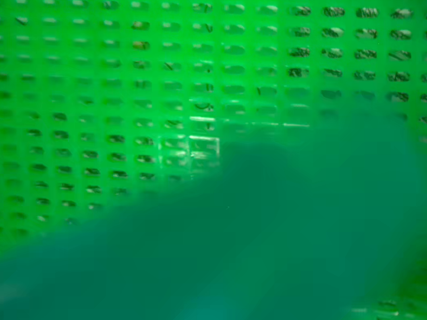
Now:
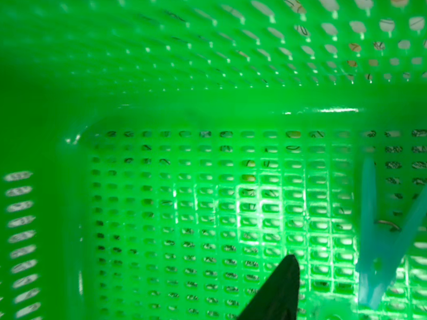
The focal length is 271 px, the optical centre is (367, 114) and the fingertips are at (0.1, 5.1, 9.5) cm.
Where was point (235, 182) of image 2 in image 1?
[121, 53]
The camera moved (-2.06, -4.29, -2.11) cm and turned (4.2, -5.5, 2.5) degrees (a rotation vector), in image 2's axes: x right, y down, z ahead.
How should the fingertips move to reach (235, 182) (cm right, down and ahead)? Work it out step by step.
In image 1: (121, 53)
Lens distortion: small, but non-square pixels can throw off triangulation
Depth by eye ≈ 13.9 cm
Right of the camera ≈ -6.8 cm
Down from the camera ≈ 3.3 cm
From the fingertips = (right, down, depth) - fingertips = (-6.8, 3.3, 13.9) - (0.1, 5.1, 9.5) = (-6.9, -1.8, 4.4) cm
Between the fingers? no
